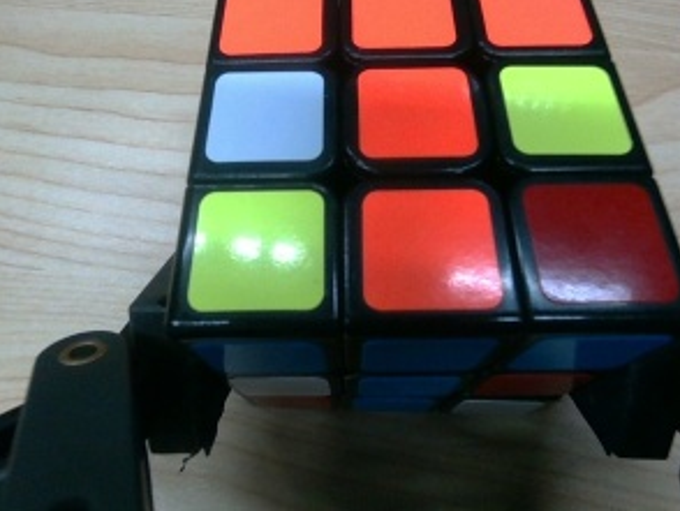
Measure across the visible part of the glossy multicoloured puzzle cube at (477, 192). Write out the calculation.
Actual size ≈ 5.1 cm
Edges: (186, 198), (655, 189)
Apparent size = sqrt((655 - 186)^2 + (198 - 189)^2) = 469 px
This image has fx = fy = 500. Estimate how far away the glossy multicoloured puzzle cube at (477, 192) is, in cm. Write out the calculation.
Distance from the camera = focal length * actual size / apparent size = 500 * 5.1 / 469 = 5.4 cm
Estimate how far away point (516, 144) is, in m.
0.06
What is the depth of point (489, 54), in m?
0.06
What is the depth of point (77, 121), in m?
0.14
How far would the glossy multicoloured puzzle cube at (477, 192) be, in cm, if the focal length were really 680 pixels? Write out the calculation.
Distance from the camera = focal length * actual size / apparent size = 680 * 5.1 / 469 = 7.4 cm
